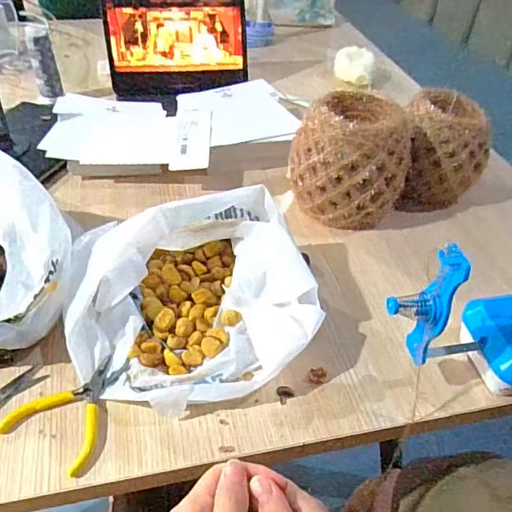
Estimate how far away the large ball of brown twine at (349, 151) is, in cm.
63.3
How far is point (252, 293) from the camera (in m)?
0.43
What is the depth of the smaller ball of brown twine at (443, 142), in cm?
68.0
